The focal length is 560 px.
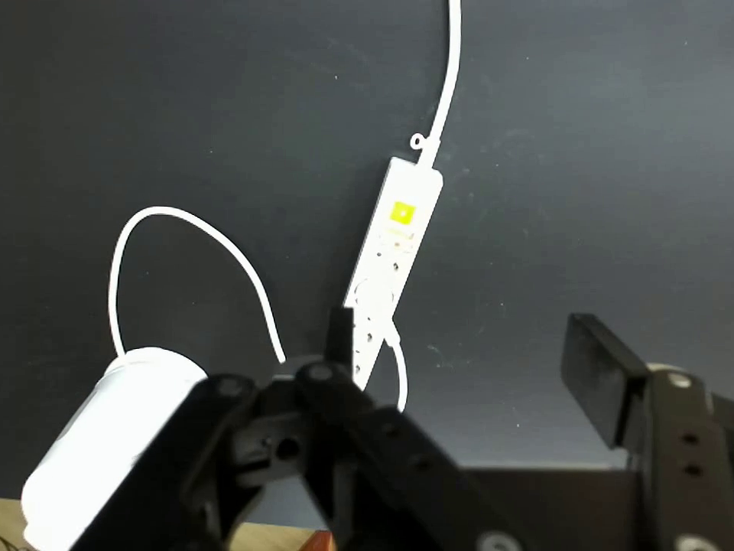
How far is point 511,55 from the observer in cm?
49.2

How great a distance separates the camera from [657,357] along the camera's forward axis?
611 millimetres

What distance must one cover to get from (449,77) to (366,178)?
0.389 feet

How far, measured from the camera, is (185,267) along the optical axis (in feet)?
1.925

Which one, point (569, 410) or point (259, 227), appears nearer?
point (259, 227)

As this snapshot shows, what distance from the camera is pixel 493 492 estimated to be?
89mm

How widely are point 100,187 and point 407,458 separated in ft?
1.813

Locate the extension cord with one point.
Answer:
(383, 268)

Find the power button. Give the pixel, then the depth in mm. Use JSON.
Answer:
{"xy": [401, 213], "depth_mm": 521}

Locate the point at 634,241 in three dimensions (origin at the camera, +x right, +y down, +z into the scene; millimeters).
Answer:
(265, -34, 558)

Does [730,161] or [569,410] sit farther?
[569,410]

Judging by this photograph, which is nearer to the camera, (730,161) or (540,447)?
(730,161)

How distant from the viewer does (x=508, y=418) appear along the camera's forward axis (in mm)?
652

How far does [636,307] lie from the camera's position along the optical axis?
1.930 ft

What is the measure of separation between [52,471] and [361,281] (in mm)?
318

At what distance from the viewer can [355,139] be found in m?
0.526

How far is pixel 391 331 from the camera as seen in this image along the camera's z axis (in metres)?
0.599

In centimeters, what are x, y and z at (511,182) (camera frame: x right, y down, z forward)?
(13.9, -8.9, 53.9)

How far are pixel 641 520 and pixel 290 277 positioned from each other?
0.519 m
